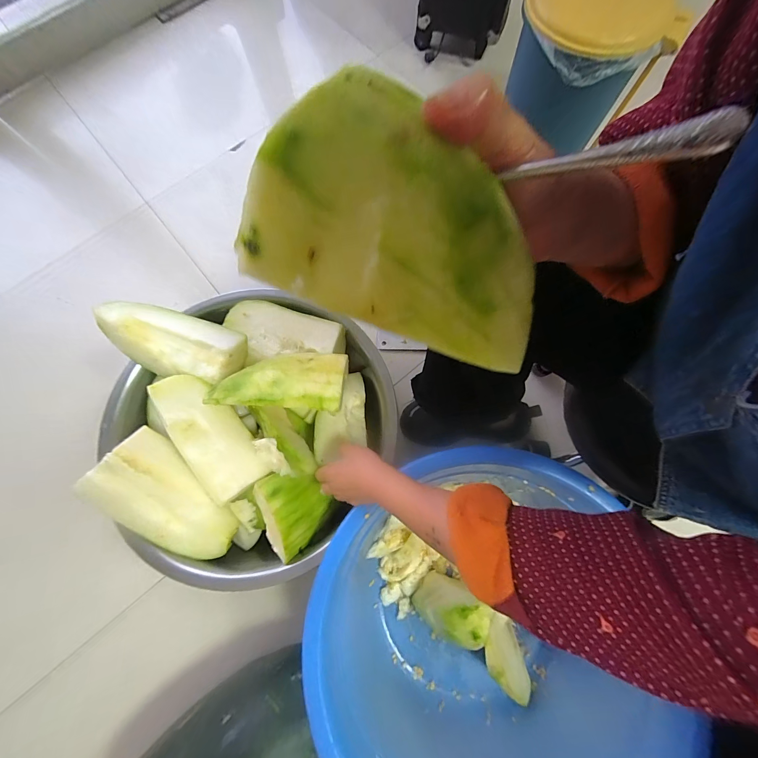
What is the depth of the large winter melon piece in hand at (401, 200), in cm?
14.2
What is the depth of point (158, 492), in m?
0.496
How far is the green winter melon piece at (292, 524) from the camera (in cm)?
50.7
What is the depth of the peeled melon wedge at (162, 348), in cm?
56.2
